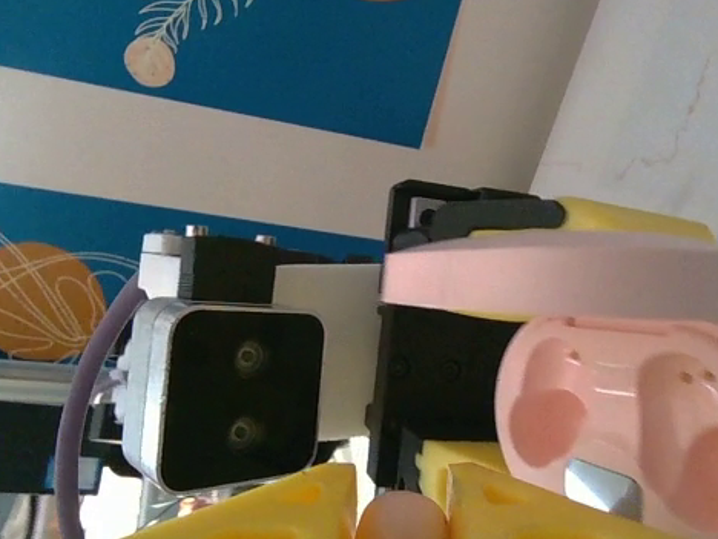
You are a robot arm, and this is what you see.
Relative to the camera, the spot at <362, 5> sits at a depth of 63cm.
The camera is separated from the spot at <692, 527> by 8cm.
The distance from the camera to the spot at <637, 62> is 54cm.
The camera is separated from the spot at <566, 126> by 64cm.
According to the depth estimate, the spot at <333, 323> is 17cm from the camera.
